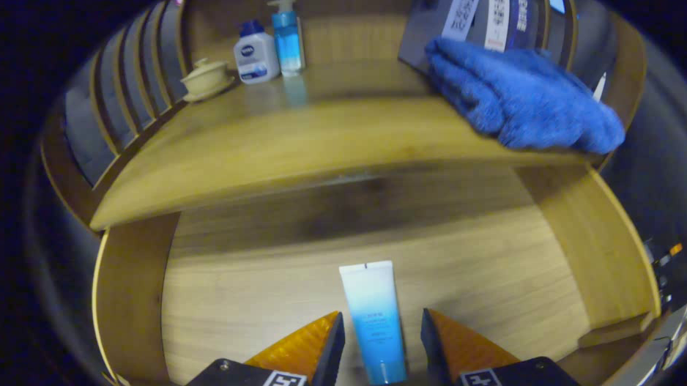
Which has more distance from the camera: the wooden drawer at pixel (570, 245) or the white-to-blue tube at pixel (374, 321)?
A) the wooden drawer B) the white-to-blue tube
A) the wooden drawer
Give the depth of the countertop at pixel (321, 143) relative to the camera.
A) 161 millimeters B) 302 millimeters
A) 161 millimeters
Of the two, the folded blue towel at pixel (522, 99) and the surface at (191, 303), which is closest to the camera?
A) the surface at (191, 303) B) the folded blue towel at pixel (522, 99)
B) the folded blue towel at pixel (522, 99)
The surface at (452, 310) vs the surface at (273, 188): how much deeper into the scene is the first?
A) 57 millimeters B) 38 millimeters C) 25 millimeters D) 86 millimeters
C) 25 millimeters
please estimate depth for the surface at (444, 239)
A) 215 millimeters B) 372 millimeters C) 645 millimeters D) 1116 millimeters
A) 215 millimeters
